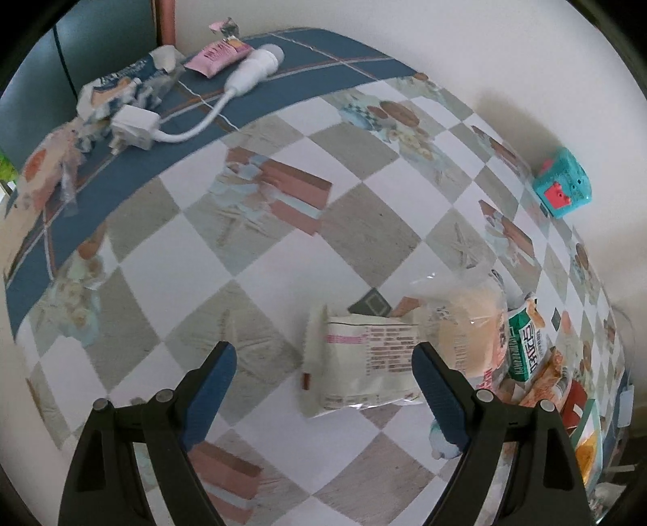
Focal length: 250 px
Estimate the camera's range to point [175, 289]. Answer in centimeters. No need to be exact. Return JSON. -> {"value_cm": 14}
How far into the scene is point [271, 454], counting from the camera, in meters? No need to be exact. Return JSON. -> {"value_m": 0.12}
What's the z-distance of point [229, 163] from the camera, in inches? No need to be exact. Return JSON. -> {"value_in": 7}
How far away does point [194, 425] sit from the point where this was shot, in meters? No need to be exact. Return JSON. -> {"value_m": 0.06}
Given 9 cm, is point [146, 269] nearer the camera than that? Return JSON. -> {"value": false}
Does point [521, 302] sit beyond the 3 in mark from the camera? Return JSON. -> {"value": true}
